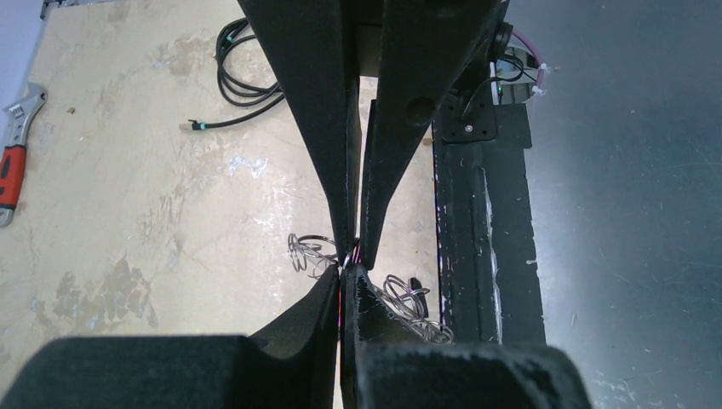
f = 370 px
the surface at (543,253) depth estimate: 17 in
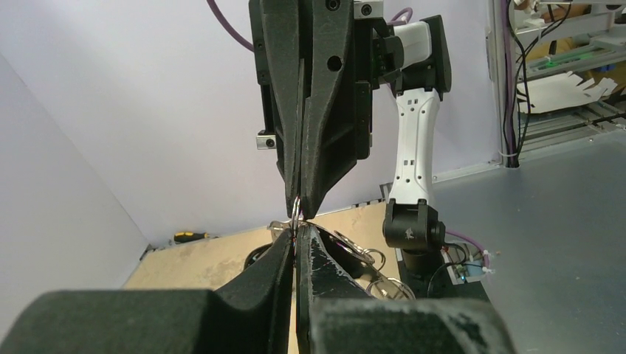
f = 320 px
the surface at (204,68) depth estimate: 28 in
